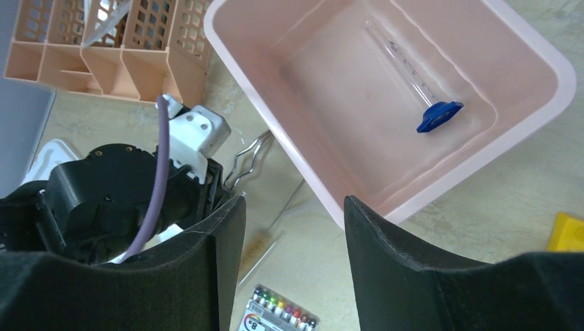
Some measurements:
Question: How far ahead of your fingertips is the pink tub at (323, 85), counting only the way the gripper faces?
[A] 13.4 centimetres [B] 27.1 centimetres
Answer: B

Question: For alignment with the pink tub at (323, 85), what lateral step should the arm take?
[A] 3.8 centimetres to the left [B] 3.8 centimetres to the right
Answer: B

